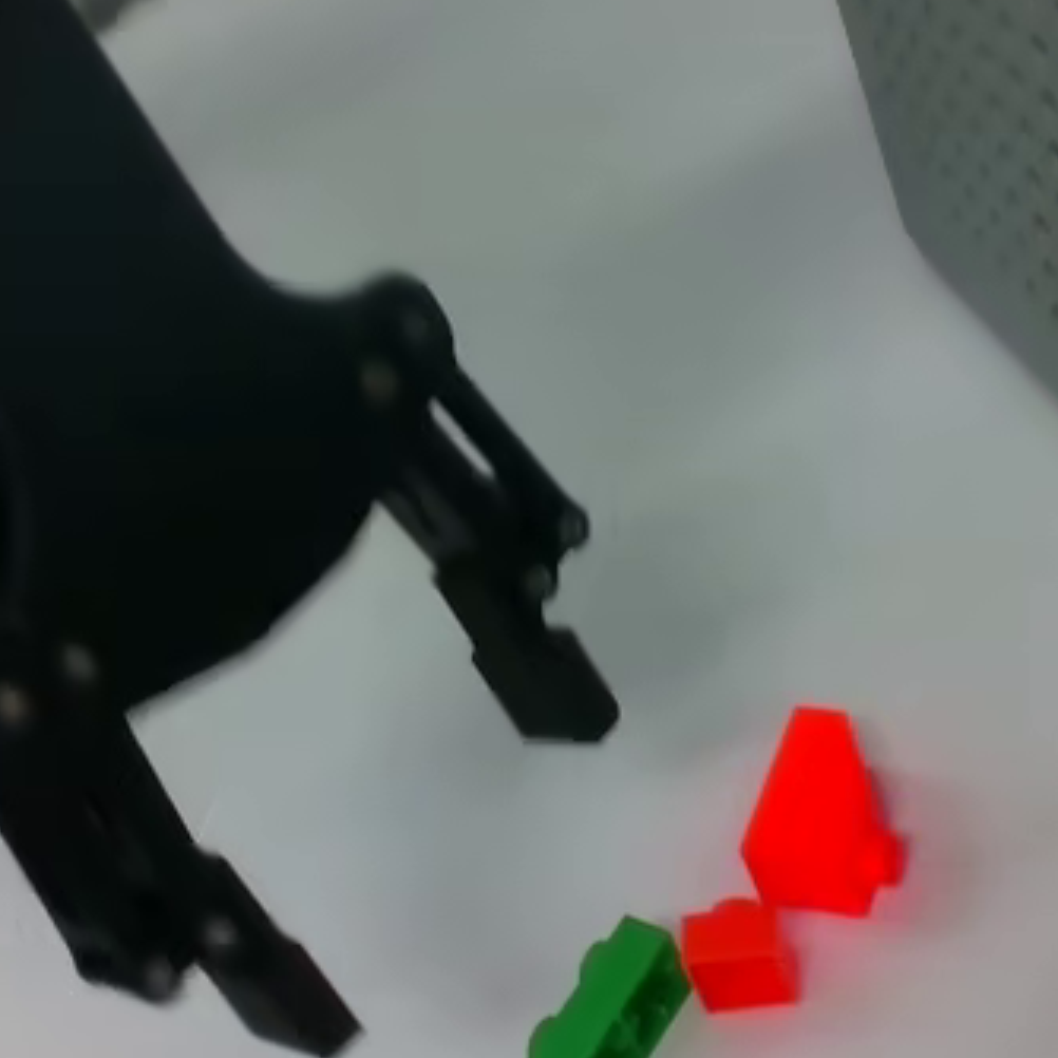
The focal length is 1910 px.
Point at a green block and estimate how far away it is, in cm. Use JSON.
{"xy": [609, 1021], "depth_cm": 30.1}
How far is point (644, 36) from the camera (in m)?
0.536
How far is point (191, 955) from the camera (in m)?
0.246
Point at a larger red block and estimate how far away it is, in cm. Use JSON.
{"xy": [818, 815], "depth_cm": 31.2}
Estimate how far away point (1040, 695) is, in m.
0.329
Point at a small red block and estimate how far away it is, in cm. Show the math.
Location: (739, 951)
Edges: (682, 963), (792, 947)
Apparent size = sqrt((792 - 682)**2 + (963 - 947)**2) = 111 px
Real size ~ 1.7 cm
Distance = focal length * real size / apparent size = 1910 * 1.7 / 111 = 29.3 cm
